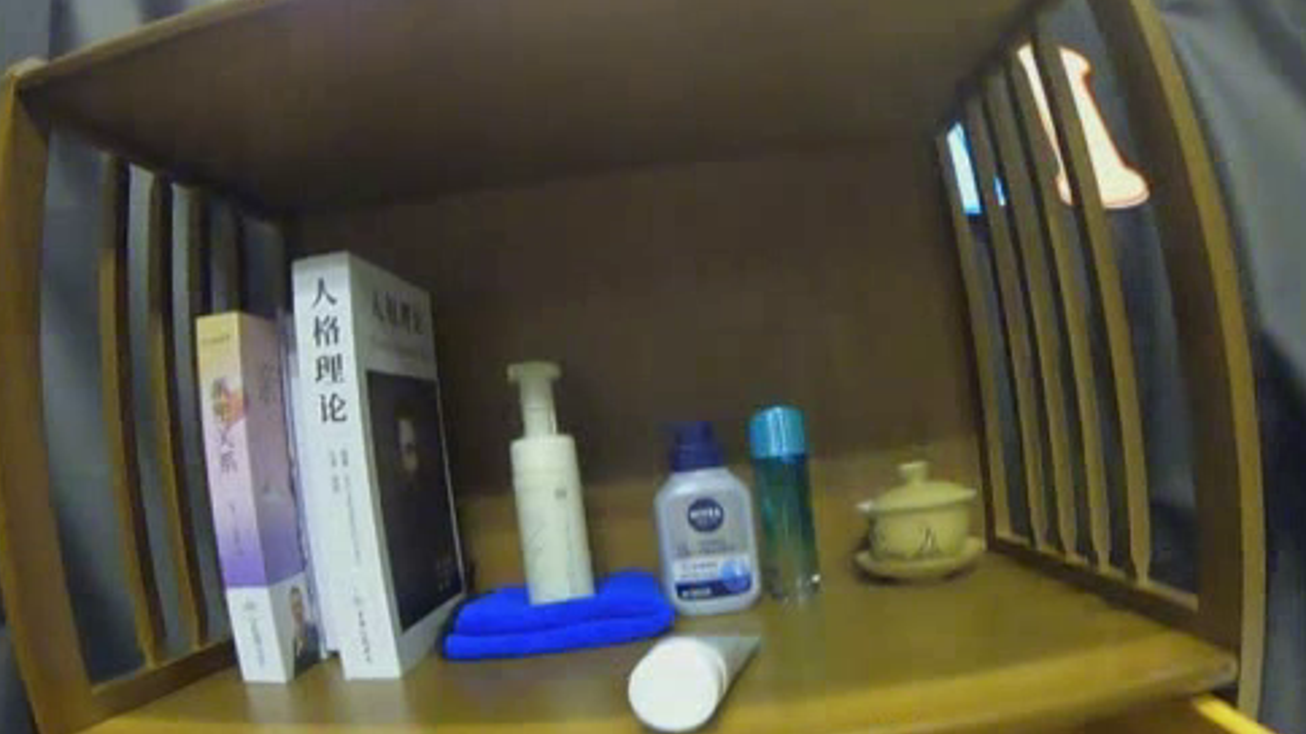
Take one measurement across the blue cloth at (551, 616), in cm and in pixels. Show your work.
Real size ≈ 13.4 cm
Edges: (446, 630), (671, 602)
Apparent size = sqrt((671 - 446)^2 + (630 - 602)^2) = 227 px
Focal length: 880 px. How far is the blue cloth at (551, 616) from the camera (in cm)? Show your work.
Distance from the camera = focal length * real size / apparent size = 880 * 13.4 / 227 = 51.9 cm
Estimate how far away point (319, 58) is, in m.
0.396
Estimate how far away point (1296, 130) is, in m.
0.924
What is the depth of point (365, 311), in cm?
48.3
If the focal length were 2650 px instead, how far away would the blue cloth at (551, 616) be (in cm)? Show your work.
Distance from the camera = focal length * real size / apparent size = 2650 * 13.4 / 227 = 156.4 cm
